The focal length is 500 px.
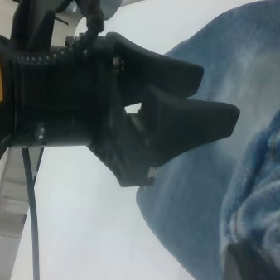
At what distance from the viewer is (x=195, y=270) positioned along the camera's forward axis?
418 millimetres

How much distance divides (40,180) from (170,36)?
1.271 ft

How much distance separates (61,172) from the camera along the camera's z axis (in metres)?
0.779

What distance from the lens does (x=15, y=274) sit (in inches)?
33.56

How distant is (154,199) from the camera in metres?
0.497

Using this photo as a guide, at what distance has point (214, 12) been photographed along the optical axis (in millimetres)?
529

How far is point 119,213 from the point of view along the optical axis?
0.582 metres

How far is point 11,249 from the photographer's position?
9.622 feet

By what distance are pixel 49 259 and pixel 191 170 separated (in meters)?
0.368

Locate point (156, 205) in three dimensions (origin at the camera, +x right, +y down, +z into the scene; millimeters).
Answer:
(16, 63, 492)

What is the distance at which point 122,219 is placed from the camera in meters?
0.573

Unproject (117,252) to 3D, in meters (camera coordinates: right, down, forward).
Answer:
(-0.026, 0.126, 0.566)

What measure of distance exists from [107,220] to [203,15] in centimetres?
25.9

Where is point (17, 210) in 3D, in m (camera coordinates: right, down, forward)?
(-0.431, 0.248, 1.751)

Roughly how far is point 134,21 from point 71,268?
340 millimetres

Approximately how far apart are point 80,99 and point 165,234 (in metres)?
0.224

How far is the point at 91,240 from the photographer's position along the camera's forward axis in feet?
2.065
